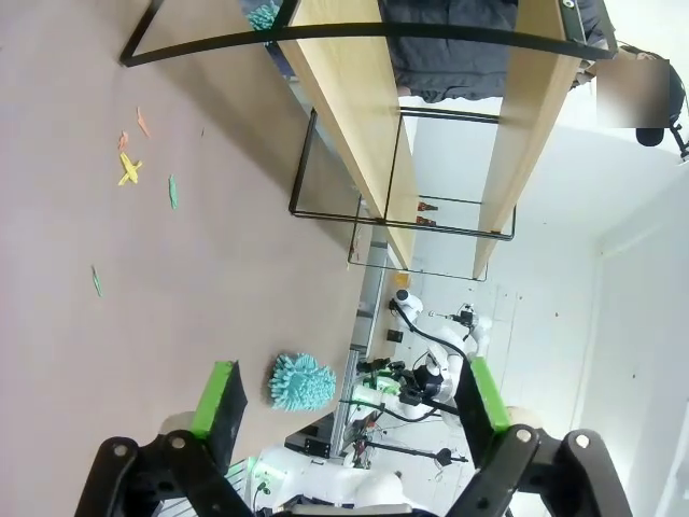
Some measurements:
The depth of the shelves at 361,119 is 15.8 inches.
Of point 534,235 and point 359,236, the one sitting further away is point 534,235.
Between point 284,236 and point 503,429, the one that lies farther from the camera is point 284,236.
Seen from the camera, point 593,372 lies at a depth of 90.9 inches.
In the comparison between point 102,65 and point 247,336, the closer to the camera is point 102,65.
A straight line from point 593,372 to the shelves at 361,119 would be 108.1 inches long.
